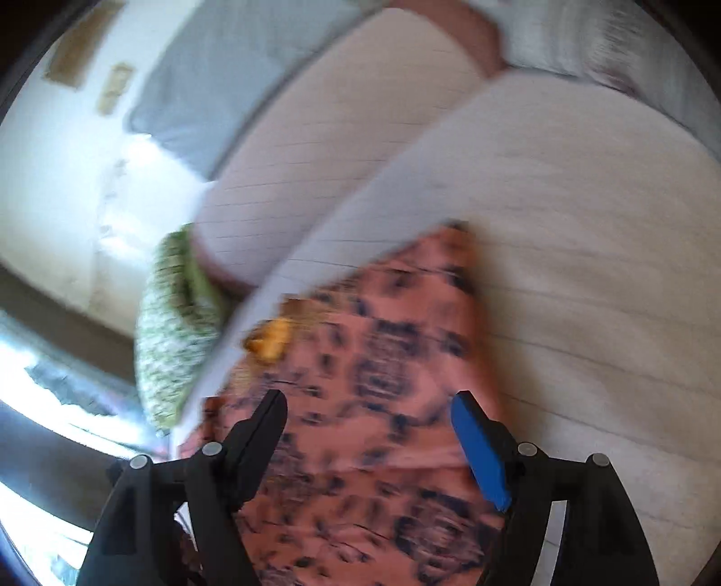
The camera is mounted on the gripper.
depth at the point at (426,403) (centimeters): 16.5
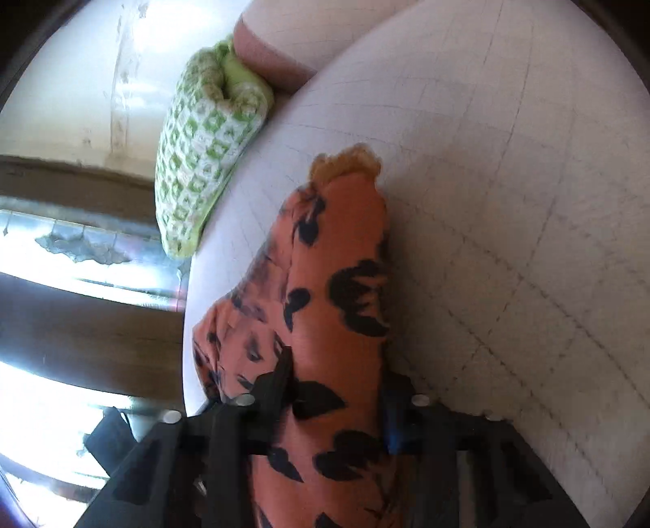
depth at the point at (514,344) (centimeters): 8.1
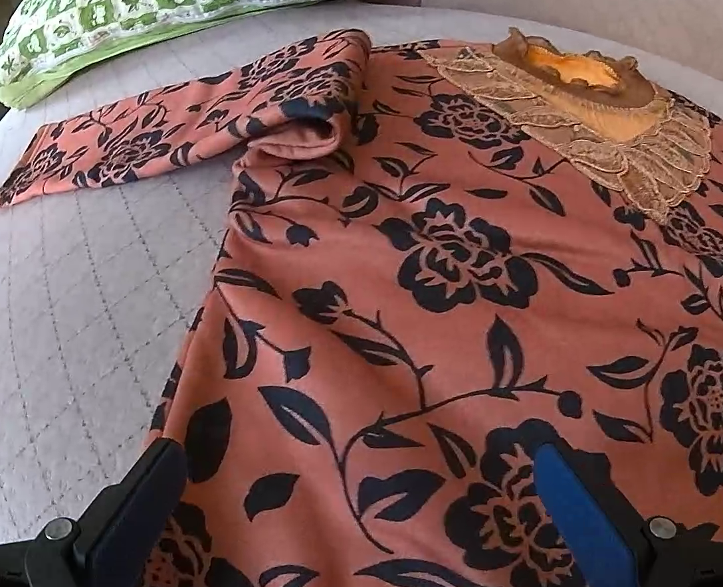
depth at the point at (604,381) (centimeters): 14.6
